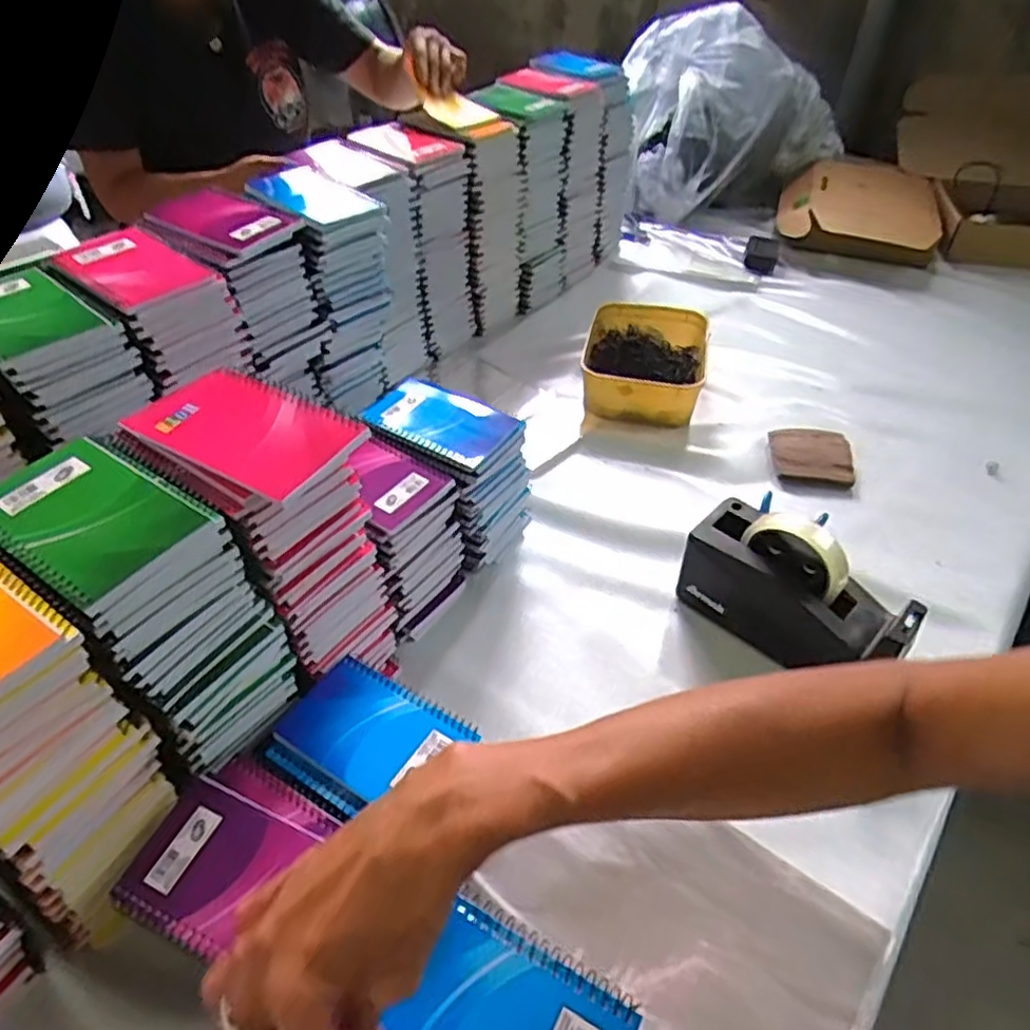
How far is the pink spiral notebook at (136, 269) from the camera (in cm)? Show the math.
Opposite edges: (51, 262), (221, 280)
Actual span ≈ 14.6 cm
Apparent span = √((221 - 51)² + (280 - 262)²) = 171 px
Focal length ≈ 710 px
Distance = focal length · actual span / apparent span = 710 · 14.6 / 171 = 60.6 cm
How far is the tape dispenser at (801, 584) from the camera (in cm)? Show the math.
Opposite edges: (698, 523), (904, 657)
Actual span ≈ 22.0 cm
Apparent span = √((904 - 698)² + (657 - 523)²) = 246 px
Distance = focal length · actual span / apparent span = 710 · 22.0 / 246 = 63.5 cm
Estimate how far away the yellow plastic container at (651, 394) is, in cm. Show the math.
Opposite edges: (581, 363), (707, 363)
Actual span ≈ 17.3 cm
Apparent span = 707 - 581 = 126 px
Distance = focal length · actual span / apparent span = 710 · 17.3 / 126 = 97.5 cm
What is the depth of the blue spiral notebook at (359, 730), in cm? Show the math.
Opposite edges: (264, 756), (479, 735)
Actual span ≈ 15.7 cm
Apparent span = √((479 - 264)² + (756 - 735)²) = 216 px
Distance = focal length · actual span / apparent span = 710 · 15.7 / 216 = 51.6 cm
